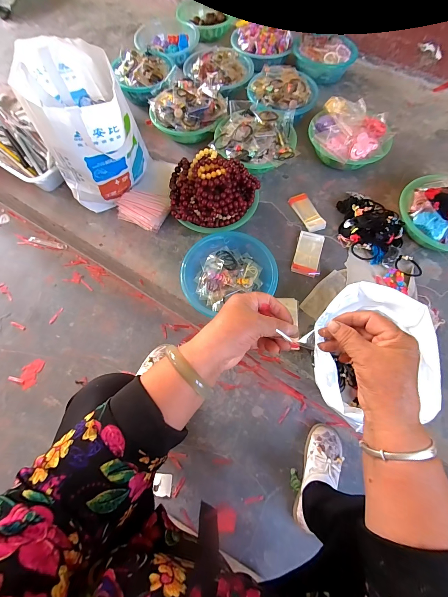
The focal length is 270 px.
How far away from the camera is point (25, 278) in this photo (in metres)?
0.936

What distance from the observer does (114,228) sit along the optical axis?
2.587 feet

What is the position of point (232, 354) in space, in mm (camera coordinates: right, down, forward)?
(9, 61, 297)

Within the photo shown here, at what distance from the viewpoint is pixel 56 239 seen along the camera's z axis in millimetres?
998

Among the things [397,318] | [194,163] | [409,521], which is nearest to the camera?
[409,521]

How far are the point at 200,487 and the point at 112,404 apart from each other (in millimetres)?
567

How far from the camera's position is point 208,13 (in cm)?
111.0

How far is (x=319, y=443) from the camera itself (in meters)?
0.694

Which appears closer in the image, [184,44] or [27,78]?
[27,78]

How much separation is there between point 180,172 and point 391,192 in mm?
632

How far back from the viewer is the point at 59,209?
0.815 m

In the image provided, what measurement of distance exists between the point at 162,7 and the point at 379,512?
1856 mm

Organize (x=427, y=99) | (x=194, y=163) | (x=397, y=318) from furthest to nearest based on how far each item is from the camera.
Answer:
(x=427, y=99)
(x=194, y=163)
(x=397, y=318)

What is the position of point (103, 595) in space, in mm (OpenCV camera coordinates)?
(-88, 217, 199)

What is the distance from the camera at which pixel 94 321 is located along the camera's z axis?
2.892ft

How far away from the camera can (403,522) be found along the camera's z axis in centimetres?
23.6

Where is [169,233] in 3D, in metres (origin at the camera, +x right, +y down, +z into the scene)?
(-0.155, -0.184, 0.771)

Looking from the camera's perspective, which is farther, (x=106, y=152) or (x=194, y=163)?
(x=194, y=163)

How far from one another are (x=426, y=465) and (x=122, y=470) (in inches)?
10.97

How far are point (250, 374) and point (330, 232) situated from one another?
1.533ft

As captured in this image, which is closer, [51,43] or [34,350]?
[51,43]

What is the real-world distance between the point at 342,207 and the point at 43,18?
5.239ft

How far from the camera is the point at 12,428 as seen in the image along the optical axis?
2.495 feet
